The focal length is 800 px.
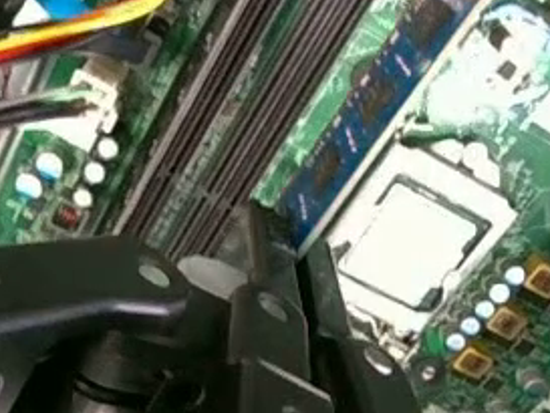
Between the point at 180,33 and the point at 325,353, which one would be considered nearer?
the point at 325,353

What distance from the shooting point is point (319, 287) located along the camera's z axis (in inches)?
5.88

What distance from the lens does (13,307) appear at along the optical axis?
0.093 metres

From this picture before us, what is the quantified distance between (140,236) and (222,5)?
7.4 centimetres

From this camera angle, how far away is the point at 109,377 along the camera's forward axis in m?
0.111

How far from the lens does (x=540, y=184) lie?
250 millimetres

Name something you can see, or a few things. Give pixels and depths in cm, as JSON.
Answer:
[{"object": "blue memory stick", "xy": [397, 83], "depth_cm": 16.2}]

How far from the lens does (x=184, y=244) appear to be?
25.0 cm

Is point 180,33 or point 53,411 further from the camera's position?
point 180,33

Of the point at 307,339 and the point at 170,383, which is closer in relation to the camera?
the point at 170,383

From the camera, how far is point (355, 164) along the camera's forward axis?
16.3 cm

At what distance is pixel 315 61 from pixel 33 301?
0.479ft

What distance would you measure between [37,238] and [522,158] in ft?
0.497

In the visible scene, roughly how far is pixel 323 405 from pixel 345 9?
0.468ft

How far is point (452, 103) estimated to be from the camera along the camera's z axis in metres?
0.238

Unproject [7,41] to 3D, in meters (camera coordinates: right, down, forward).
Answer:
(-0.059, -0.036, 0.176)

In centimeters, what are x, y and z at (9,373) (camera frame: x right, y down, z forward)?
(-3.3, 2.0, 9.5)

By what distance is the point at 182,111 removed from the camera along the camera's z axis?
22.7 cm
